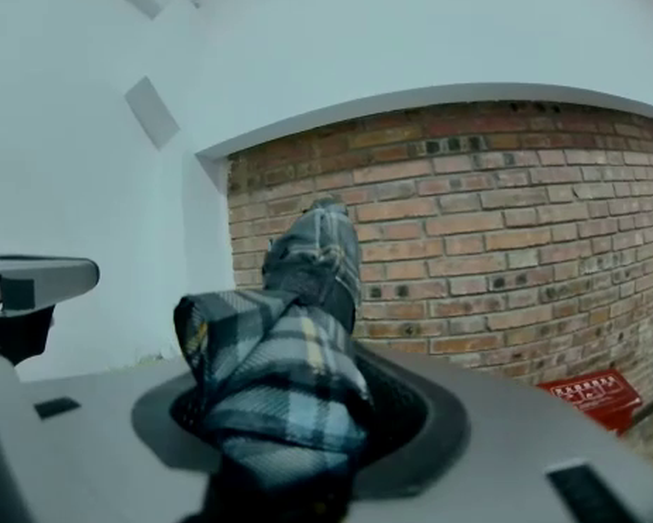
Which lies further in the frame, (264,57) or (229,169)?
(229,169)

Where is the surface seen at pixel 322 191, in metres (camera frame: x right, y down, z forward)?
(-0.011, -0.224, 0.654)

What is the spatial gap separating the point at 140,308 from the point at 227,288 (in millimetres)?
312

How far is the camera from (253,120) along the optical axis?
1.709 feet

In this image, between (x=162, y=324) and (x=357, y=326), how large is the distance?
26.02 inches

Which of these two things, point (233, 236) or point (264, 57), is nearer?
point (264, 57)

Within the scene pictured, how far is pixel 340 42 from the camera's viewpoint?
1.408 feet

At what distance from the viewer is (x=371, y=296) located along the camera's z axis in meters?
0.650

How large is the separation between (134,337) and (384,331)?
2.568 feet

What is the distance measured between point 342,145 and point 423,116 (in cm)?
27.7

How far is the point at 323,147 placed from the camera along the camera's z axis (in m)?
0.637

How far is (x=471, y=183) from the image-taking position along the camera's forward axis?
54.8 centimetres

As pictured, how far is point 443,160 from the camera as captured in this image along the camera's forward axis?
55.9 cm

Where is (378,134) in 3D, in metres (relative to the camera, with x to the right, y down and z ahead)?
(0.172, -0.390, 0.593)

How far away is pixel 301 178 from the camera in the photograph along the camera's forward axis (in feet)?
2.185

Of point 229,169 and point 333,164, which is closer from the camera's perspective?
point 333,164

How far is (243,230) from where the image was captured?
73.7cm

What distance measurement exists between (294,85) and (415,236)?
56.0 cm

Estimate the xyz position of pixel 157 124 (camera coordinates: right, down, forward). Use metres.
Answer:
(-0.568, -0.460, 0.496)

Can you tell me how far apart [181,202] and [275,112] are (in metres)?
0.404

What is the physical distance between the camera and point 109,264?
43.6 centimetres
